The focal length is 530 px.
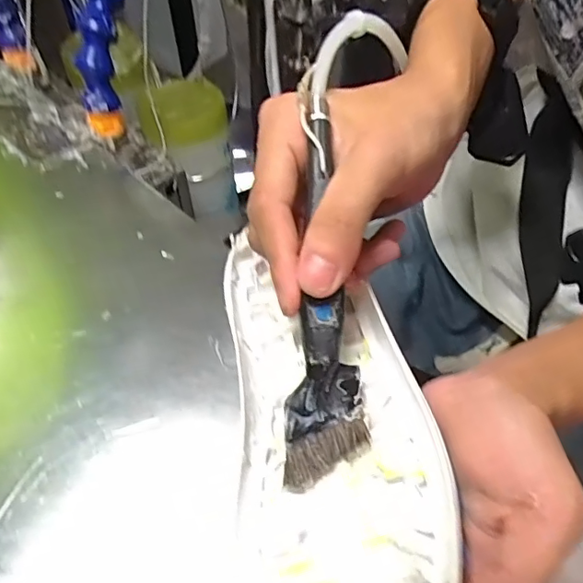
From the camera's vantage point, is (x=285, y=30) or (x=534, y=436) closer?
(x=534, y=436)

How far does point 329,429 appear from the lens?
0.219 m

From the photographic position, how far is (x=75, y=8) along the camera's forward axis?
640mm

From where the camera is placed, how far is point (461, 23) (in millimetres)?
283

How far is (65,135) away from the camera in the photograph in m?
0.403

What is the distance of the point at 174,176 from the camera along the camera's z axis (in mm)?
472

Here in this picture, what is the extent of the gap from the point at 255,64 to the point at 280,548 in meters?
0.926

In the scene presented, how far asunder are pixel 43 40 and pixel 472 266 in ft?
1.867

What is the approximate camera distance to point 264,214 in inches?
8.93

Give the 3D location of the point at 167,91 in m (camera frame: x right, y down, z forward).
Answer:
(-0.104, -0.166, 0.501)

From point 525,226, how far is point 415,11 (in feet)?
0.540

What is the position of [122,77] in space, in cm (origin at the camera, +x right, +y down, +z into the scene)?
(-15.1, -18.7, 53.3)

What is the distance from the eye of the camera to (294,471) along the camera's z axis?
21.1cm

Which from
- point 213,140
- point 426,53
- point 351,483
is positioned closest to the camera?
point 351,483

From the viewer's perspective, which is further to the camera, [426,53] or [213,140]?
[213,140]

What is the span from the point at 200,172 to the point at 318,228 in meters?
0.321

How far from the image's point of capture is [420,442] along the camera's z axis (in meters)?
0.209

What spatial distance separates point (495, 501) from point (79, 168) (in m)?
0.336

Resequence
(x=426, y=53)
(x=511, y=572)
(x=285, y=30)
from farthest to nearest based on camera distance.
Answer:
(x=285, y=30) > (x=426, y=53) > (x=511, y=572)

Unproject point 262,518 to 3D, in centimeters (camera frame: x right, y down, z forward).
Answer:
(-1.1, 9.3, 20.3)

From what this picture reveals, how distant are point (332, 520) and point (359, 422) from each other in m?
0.043

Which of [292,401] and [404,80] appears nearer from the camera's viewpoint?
[292,401]

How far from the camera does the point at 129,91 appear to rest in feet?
1.787
